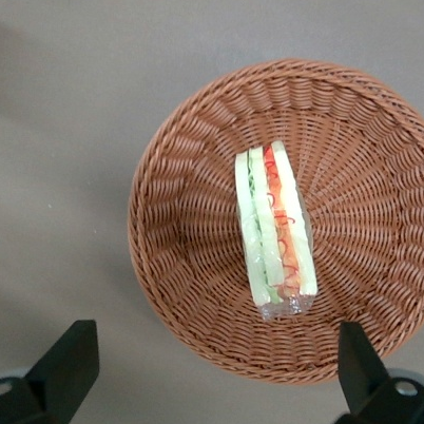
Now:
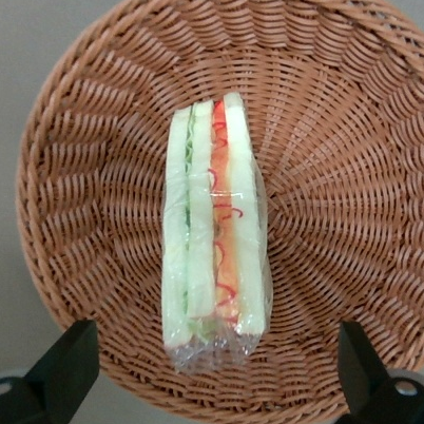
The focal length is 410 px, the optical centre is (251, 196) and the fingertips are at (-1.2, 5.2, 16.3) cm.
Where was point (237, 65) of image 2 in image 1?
[277, 122]
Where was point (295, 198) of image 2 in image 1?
[322, 212]
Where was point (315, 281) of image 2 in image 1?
[338, 273]
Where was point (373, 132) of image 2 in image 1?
[373, 163]
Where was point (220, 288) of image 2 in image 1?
[286, 267]
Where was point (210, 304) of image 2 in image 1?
[282, 277]
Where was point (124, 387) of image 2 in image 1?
[204, 357]
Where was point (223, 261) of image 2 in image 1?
[286, 250]
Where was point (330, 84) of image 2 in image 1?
[342, 132]
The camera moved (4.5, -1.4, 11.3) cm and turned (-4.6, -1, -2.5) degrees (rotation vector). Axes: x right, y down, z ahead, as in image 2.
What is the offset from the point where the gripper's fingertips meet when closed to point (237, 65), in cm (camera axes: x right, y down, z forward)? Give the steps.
In image 1: (277, 122)
Lens distortion: small
With the camera's turn undone = (277, 122) rotated by (4.6, 1, 2.5) degrees = (289, 89)
Parallax in x = 289 - 237 = 52 px
Pixels from centre = 289 - 251 = 38 px
Depth = (focal length * move right - pixels from centre * move ahead) / parallax = (410 * 4.5 - 38 * 11.3) / 52 = (1845 - 429.4) / 52 = 1415.6 / 52 = 27.2 cm
Right of the camera = (x - centre x) * depth / focal length = (237 - 251) * 27.2 / 410 = -0.9 cm
Down from the camera = (y - centre y) * depth / focal length = (65 - 196) * 27.2 / 410 = -8.7 cm
Offset = (right, down, depth) - fingertips = (-0.9, -8.7, 27.2) - (-1.2, 5.2, 16.3) = (0.3, -13.9, 10.9) cm
Would closing now pinch that exact spot? no
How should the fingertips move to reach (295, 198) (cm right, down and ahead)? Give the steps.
In image 1: (322, 212)
Lens distortion: small
With the camera's turn undone = (322, 212) rotated by (4.6, 1, 2.5) degrees = (329, 182)
Parallax in x = 329 - 295 = 34 px
Pixels from centre = 329 - 251 = 78 px
Depth = (focal length * move right - pixels from centre * move ahead) / parallax = (410 * 4.5 - 78 * 11.3) / 34 = (1845 - 881.4) / 34 = 963.6 / 34 = 28.3 cm
Right of the camera = (x - centre x) * depth / focal length = (295 - 251) * 28.3 / 410 = 3.0 cm
Down from the camera = (y - centre y) * depth / focal length = (198 - 196) * 28.3 / 410 = 0.1 cm
Offset = (right, down, depth) - fingertips = (3.0, 0.1, 28.3) - (-1.2, 5.2, 16.3) = (4.2, -5.1, 12.0) cm
Would closing now pinch that exact spot? no
